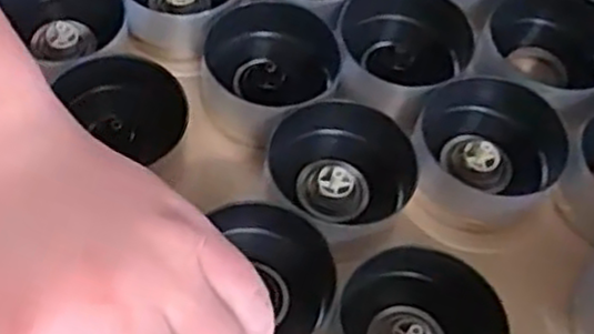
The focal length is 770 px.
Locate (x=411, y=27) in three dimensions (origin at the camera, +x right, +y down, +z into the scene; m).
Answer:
(0.056, -0.070, 0.409)

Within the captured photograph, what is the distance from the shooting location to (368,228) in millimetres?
321

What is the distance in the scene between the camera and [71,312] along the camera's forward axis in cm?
18.9

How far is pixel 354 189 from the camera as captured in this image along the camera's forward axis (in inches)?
13.85

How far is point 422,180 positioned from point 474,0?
10.8 cm

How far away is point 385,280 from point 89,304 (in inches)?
6.71

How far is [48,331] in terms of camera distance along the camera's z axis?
187 mm

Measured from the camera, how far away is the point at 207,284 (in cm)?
21.9

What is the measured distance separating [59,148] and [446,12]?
0.743 ft

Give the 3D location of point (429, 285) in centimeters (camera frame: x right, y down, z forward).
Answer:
(5.5, 5.1, 33.6)

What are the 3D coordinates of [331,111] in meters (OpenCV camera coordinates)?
(0.014, -0.025, 0.356)

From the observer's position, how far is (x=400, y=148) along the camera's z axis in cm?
36.0

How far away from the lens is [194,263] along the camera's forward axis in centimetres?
21.8

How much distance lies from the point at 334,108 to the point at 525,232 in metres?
0.103

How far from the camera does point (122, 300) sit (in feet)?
0.643

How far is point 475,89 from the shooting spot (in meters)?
0.374

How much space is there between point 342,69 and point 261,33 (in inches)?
1.90

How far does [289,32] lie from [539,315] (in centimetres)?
17.3
